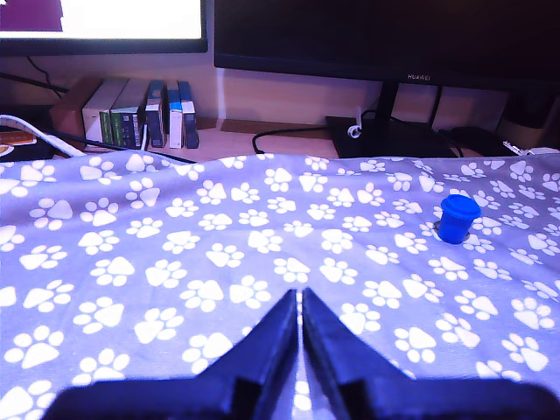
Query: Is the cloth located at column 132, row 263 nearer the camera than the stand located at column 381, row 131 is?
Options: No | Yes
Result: Yes
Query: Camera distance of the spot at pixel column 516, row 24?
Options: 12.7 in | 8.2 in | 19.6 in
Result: 19.6 in
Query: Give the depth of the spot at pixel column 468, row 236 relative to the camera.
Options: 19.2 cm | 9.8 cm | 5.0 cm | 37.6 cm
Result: 37.6 cm
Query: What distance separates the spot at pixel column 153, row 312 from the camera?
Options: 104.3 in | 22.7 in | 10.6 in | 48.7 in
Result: 10.6 in
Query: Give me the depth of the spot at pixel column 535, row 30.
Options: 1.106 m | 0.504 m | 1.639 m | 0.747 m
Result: 0.504 m
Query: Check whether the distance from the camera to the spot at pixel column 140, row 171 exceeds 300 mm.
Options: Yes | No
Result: Yes
